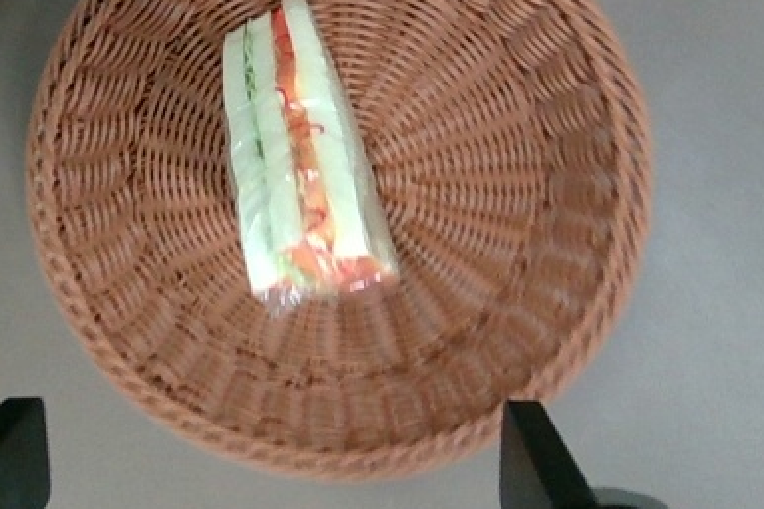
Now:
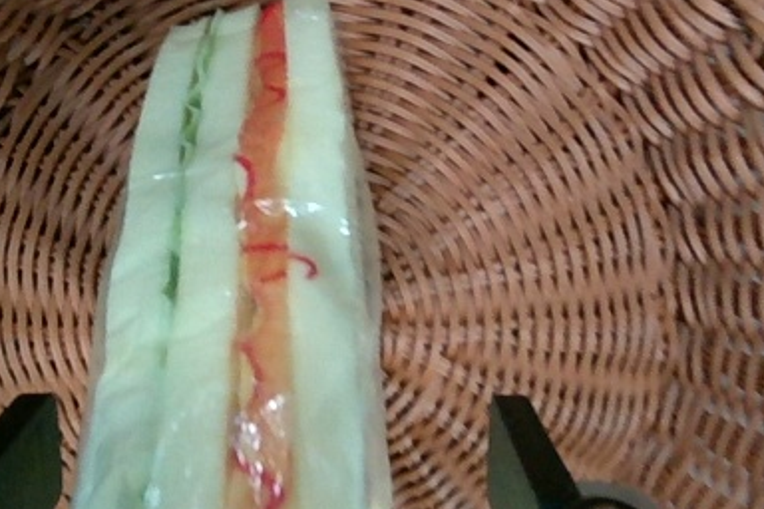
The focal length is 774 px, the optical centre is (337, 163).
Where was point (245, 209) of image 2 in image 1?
[286, 111]
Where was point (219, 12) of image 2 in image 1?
[249, 20]
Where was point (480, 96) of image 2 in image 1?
[402, 33]
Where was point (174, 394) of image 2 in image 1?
[272, 188]
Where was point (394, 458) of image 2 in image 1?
[400, 247]
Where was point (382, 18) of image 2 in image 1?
[339, 3]
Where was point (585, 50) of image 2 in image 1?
out of view
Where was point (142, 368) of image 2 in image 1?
[255, 184]
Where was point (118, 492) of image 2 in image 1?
[258, 228]
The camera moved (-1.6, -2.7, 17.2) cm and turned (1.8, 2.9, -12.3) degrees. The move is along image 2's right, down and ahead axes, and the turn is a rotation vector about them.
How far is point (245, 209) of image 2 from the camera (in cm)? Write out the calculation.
In image 1: (286, 111)
Lens distortion: small
Without the rotation = (286, 111) rotated by (-1.8, -2.9, 12.3) degrees = (257, 121)
Parallax in y = 121 − 209 = -88 px
Pixels from centre = 121 − 163 = -42 px
Depth = (focal length × move down − pixels from centre × move ahead) ÷ parallax = (774 × (-2.7) − (-42) × 17.2) ÷ (-88) = (-2089.8 − (-722.4)) ÷ (-88) = -1367.4 ÷ (-88) = 15.5 cm
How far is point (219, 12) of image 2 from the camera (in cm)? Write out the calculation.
In image 1: (249, 20)
Lens distortion: small
Without the rotation = (249, 20) rotated by (-1.8, -2.9, 12.3) degrees = (240, 24)
Parallax in x = 240 − 219 = 21 px
Pixels from centre = 240 − 337 = -97 px
Depth = (focal length × move right − pixels from centre × move ahead) ÷ parallax = (774 × (-1.6) − (-97) × 17.2) ÷ 21 = (-1238.4 − (-1668.4)) ÷ 21 = 430 ÷ 21 = 20.5 cm
